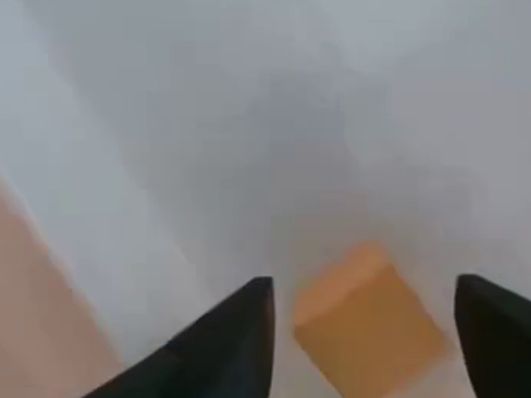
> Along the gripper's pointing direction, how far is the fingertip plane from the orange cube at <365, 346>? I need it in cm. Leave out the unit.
1.4
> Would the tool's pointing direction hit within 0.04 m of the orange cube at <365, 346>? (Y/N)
Y.
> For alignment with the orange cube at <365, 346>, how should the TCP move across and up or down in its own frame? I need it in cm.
0.1 right; 2.0 down
